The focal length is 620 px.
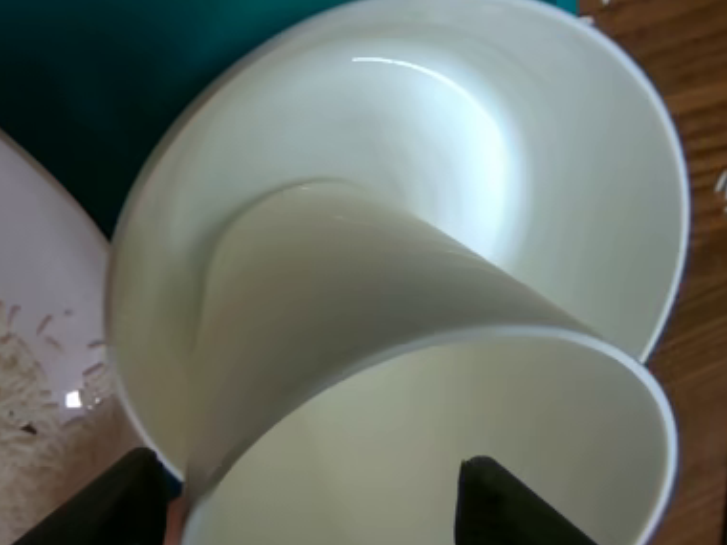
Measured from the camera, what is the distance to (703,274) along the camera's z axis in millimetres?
223

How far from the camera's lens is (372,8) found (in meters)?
0.095

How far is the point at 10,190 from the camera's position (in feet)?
0.398

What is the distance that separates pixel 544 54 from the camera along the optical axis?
11.8cm

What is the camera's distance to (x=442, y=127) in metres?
0.151

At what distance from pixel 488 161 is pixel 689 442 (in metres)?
0.176

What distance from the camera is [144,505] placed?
8.4 centimetres

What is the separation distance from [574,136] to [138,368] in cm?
10.1

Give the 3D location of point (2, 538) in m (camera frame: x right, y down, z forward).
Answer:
(-0.099, 0.073, 0.162)

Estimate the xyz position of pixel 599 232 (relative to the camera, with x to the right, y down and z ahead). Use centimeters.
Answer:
(5.2, -0.9, 14.1)

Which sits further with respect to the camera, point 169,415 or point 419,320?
point 169,415

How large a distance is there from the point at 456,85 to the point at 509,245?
1.70 inches

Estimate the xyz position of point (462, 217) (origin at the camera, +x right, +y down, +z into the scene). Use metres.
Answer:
(0.025, -0.014, 0.163)

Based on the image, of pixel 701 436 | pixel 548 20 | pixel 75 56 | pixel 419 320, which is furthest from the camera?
pixel 701 436

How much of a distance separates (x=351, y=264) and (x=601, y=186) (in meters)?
0.066

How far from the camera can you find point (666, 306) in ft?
0.460

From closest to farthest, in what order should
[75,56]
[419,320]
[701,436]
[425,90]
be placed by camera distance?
[419,320]
[75,56]
[425,90]
[701,436]

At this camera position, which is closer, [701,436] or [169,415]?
[169,415]

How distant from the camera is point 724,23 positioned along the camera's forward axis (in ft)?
0.599

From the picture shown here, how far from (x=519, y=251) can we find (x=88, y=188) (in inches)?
4.16

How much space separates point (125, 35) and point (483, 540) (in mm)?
117

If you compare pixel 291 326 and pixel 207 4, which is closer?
pixel 291 326

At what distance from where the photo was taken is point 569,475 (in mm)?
115
